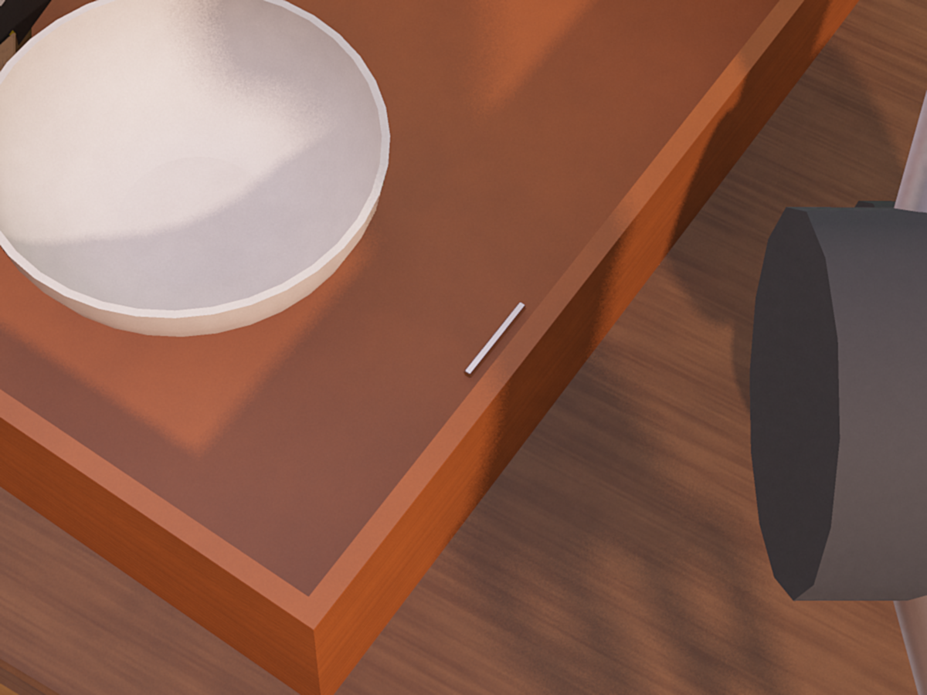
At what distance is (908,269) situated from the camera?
315 mm

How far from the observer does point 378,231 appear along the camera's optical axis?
683 mm

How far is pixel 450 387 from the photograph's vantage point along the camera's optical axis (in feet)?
2.13

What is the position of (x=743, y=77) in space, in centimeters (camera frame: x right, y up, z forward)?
(10.3, 10.0, 63.7)

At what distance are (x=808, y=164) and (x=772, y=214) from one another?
31 mm

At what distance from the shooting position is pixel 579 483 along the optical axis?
24.96 inches

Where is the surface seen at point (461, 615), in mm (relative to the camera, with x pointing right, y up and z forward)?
(-1, -94, 606)

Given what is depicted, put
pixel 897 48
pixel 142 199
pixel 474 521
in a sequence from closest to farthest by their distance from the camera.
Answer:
pixel 474 521 → pixel 142 199 → pixel 897 48

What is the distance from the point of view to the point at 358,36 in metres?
0.73

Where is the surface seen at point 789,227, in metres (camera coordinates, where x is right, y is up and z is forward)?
(0.065, 0.024, 0.344)

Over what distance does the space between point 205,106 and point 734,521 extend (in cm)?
26.8

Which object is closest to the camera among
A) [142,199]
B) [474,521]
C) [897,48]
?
[474,521]

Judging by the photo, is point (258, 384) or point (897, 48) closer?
point (258, 384)

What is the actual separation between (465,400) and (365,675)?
0.11m

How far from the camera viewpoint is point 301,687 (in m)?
0.58

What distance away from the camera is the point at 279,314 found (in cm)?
66.2

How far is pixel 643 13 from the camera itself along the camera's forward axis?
2.447 feet

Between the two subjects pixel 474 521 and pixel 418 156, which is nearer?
pixel 474 521

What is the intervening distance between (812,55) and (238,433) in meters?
0.29

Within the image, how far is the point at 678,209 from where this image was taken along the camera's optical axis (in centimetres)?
66.0

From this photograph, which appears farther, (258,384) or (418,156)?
(418,156)

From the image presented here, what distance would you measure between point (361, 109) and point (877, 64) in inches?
9.12

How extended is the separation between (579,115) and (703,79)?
2.24 inches
